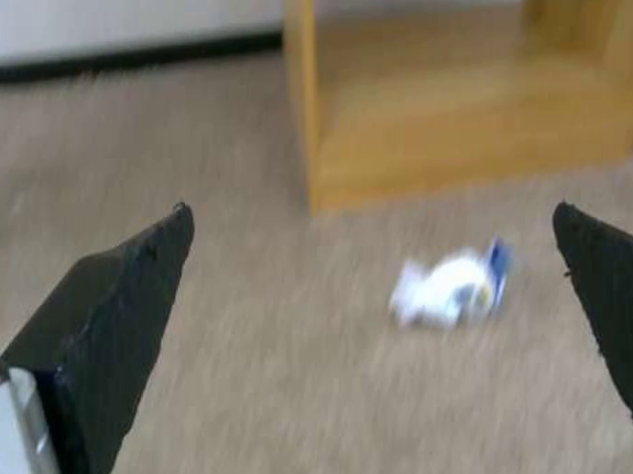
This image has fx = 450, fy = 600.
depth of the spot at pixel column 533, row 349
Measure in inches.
20.9 in.

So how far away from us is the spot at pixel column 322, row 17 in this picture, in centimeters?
103.8 cm.

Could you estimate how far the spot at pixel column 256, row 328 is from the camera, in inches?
22.8 in.

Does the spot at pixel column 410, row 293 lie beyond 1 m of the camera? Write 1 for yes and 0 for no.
0

